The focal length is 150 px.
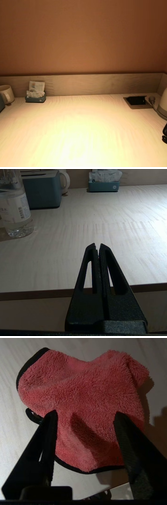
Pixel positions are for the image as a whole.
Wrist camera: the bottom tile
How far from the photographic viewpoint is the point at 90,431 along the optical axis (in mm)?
174

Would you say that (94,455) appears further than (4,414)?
No

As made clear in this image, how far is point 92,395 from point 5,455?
17.9 centimetres

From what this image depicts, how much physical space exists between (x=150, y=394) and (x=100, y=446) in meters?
0.103

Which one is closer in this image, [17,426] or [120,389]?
[120,389]

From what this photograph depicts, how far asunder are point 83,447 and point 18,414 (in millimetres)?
130

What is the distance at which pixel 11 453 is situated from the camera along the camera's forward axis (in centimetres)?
23.8

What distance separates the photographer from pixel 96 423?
6.67 inches

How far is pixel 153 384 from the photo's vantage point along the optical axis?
0.686 ft

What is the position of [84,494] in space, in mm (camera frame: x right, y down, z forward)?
(1, 105, 214)

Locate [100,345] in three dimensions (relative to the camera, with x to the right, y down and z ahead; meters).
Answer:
(0.026, -0.114, 0.226)

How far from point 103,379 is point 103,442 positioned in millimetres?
71

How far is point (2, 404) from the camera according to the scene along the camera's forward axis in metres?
0.248

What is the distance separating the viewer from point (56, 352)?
0.671 ft

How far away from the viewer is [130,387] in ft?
0.511

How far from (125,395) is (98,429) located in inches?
1.86

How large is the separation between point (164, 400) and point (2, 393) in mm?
254

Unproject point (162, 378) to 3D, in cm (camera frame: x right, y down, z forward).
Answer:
(10.7, -5.9, 20.8)

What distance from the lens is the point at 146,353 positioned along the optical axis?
0.213m

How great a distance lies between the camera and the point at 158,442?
0.668ft

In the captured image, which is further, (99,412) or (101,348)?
(101,348)
